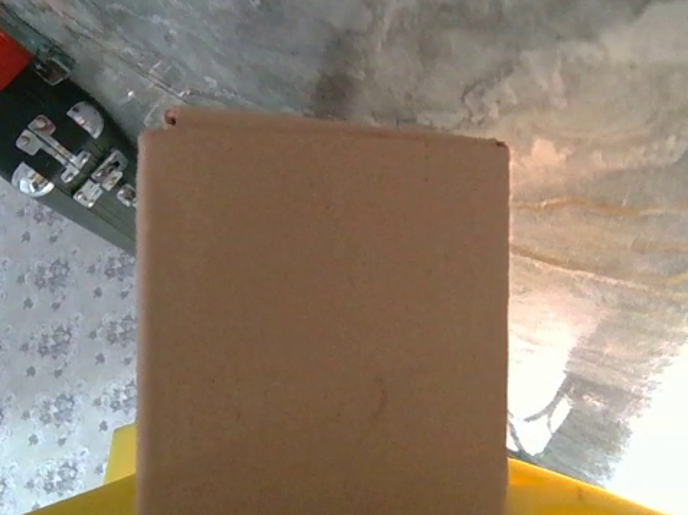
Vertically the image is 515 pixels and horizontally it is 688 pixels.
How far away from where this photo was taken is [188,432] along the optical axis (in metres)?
0.061

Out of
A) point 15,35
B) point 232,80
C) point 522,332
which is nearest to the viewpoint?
point 232,80

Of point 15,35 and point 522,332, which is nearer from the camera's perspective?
point 522,332

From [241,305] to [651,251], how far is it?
0.198 ft

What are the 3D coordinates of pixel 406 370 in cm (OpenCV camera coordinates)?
(0.7, 1.3, 6.4)

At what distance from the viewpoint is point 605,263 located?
0.095 m

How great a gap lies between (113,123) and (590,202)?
322 mm

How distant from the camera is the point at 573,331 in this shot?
0.432ft

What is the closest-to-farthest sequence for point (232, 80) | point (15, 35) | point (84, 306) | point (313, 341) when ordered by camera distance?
point (313, 341) < point (232, 80) < point (15, 35) < point (84, 306)

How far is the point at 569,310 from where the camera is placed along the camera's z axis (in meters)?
0.123

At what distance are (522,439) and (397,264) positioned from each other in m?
0.321

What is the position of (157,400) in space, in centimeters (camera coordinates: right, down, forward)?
(-2.0, 1.6, 6.0)

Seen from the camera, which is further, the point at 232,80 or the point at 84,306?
the point at 84,306

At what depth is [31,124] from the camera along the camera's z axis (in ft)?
1.001

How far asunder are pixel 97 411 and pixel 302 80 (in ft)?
2.363

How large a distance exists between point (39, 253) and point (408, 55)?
2.483 ft

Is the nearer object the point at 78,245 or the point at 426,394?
the point at 426,394

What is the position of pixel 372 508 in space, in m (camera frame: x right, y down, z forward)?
(0.003, 0.029, 0.064)

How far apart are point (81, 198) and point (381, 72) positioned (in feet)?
1.015

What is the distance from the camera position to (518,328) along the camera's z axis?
158mm

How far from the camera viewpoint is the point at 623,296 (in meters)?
0.101

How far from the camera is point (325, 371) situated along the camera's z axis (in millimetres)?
63

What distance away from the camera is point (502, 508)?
0.066 metres
